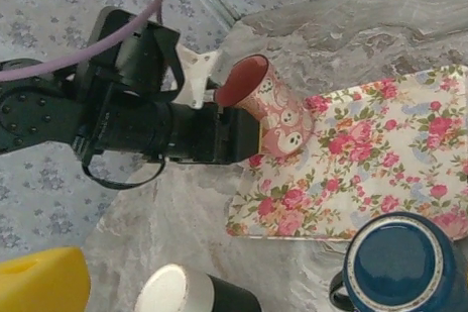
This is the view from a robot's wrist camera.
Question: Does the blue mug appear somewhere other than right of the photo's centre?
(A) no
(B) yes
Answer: (A) no

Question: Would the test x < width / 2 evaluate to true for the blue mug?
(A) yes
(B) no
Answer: (B) no

